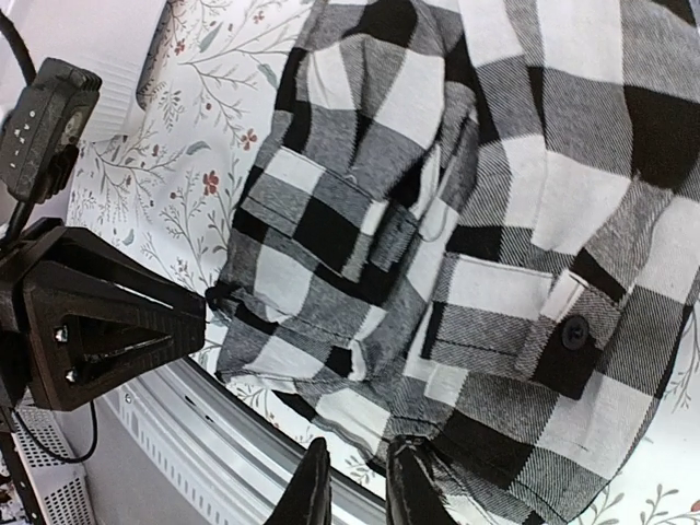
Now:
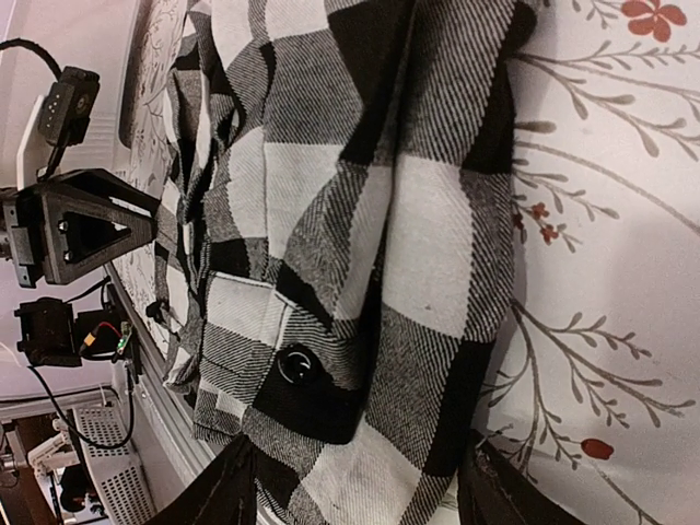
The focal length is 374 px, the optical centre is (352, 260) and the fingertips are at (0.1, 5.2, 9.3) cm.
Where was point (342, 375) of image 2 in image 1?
[607, 337]
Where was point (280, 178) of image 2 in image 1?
[557, 183]
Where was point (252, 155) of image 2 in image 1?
[537, 158]
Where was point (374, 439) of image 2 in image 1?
[611, 386]
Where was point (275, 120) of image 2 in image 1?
[561, 137]
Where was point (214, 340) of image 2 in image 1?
[466, 322]
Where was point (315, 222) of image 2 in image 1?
[629, 224]
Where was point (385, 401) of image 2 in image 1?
[624, 355]
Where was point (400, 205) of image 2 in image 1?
[665, 224]
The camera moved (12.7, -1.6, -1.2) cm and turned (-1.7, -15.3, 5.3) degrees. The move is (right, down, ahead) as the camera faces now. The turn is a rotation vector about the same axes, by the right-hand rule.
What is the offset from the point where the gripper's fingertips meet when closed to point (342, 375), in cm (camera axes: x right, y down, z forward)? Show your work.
Match in image 1: (607, 337)
Lens distortion: too large to triangulate
Depth by eye ~ 9.8 cm
Right of the camera = (x - centre x) * depth / focal length = (342 - 352) * 9.8 / 374 = -0.3 cm
Down from the camera = (y - centre y) * depth / focal length = (375 - 260) * 9.8 / 374 = 3.0 cm
From the fingertips = (right, down, depth) - fingertips = (-0.3, 3.0, 9.8) - (0.1, 5.2, 9.3) = (-0.4, -2.2, 0.5) cm
Between the fingers? maybe
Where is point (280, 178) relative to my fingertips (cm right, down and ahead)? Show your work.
Match in image 1: (557, 183)
Lens distortion: too large to triangulate
Depth by eye ~ 11.2 cm
Right of the camera = (x - centre x) * depth / focal length = (280 - 352) * 11.2 / 374 = -2.2 cm
Down from the camera = (y - centre y) * depth / focal length = (178 - 260) * 11.2 / 374 = -2.5 cm
From the fingertips = (right, down, depth) - fingertips = (-2.2, -2.5, 11.2) - (0.1, 5.2, 9.3) = (-2.3, -7.7, 1.9) cm
Between the fingers? no
